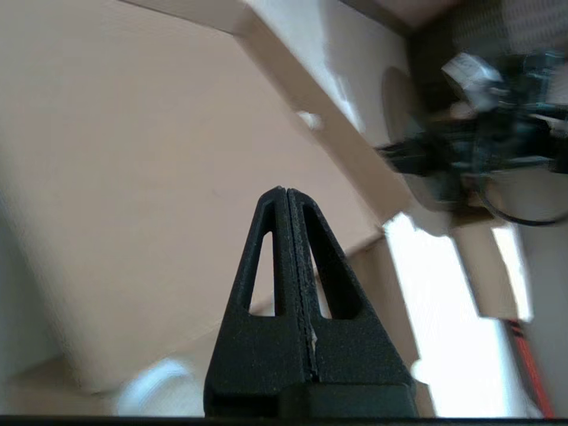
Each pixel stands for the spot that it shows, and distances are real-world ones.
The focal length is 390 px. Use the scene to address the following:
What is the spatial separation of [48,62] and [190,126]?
4.31 inches

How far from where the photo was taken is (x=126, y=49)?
30.7cm

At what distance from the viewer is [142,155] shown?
0.863 feet

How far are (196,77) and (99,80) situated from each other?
0.344 ft

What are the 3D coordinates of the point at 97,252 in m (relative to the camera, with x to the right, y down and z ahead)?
(-0.103, 0.022, 0.204)

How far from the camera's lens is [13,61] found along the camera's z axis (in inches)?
8.88

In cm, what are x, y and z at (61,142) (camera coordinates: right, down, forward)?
(-13.5, -4.3, 22.3)

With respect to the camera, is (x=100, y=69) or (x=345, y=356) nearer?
(x=345, y=356)

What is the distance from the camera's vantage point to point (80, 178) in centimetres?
22.1

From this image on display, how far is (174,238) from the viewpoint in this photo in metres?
0.247

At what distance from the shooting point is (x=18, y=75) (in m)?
0.224

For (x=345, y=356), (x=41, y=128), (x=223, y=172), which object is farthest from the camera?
(x=223, y=172)

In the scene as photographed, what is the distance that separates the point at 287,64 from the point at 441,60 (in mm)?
713

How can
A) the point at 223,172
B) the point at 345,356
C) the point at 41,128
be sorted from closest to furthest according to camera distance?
1. the point at 345,356
2. the point at 41,128
3. the point at 223,172

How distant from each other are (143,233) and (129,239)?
0.011 m

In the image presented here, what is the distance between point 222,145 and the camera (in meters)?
0.330

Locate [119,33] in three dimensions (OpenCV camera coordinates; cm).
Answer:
(-13.8, -15.0, 31.2)

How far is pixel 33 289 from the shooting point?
0.851 ft

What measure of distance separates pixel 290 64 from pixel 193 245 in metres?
0.282

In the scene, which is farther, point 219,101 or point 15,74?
point 219,101

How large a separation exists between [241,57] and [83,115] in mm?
237

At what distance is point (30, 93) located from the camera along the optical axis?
0.223 m
